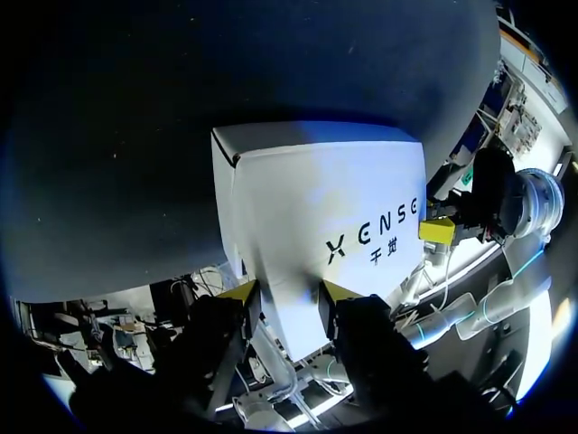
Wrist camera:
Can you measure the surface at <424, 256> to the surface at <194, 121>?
157.4 cm
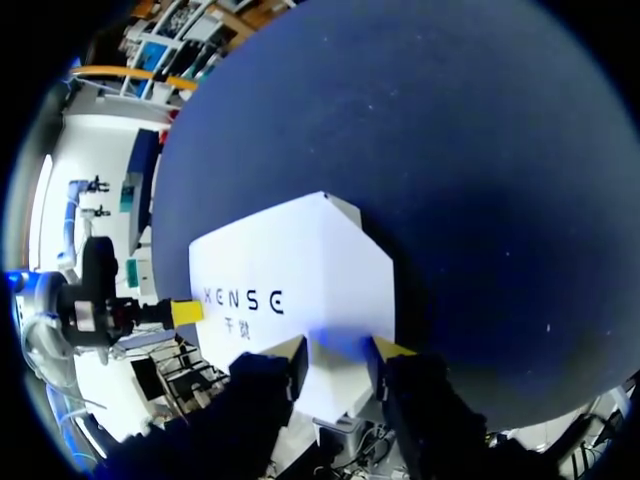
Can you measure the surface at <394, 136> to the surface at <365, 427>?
112.4 cm
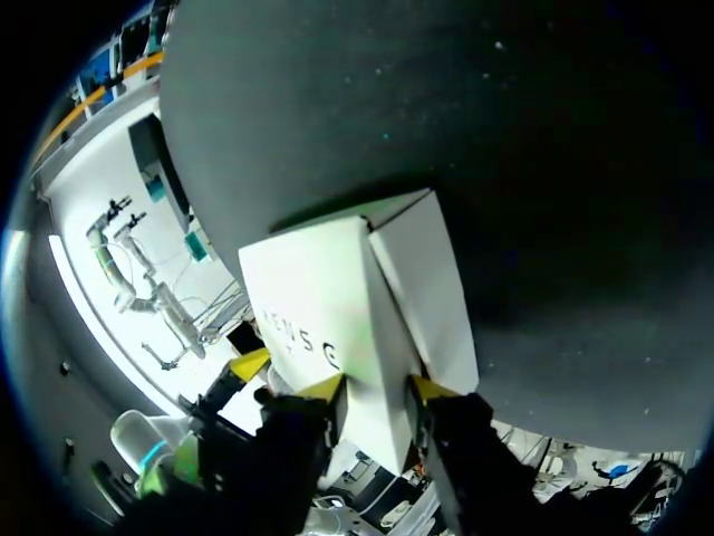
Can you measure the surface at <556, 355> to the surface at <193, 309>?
335.4 cm
